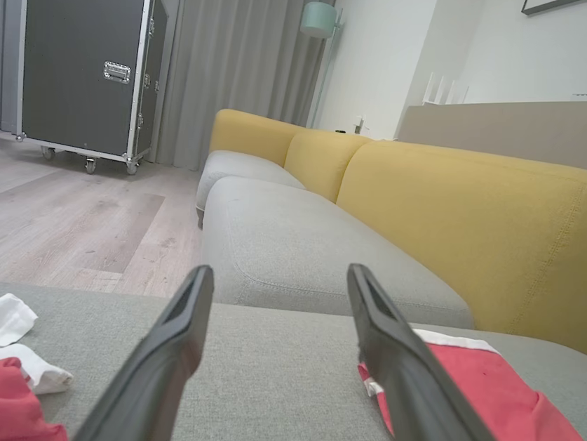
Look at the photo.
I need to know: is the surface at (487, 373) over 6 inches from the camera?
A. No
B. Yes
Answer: B
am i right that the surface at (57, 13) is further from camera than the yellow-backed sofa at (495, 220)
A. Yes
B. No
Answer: A
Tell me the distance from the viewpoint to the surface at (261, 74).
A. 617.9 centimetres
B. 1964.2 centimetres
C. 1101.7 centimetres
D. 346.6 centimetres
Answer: D
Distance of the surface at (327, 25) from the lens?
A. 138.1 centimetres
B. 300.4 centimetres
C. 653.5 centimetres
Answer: B
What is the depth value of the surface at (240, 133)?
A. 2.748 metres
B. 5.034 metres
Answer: A
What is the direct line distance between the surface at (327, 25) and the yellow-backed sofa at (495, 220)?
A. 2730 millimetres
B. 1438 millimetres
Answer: A
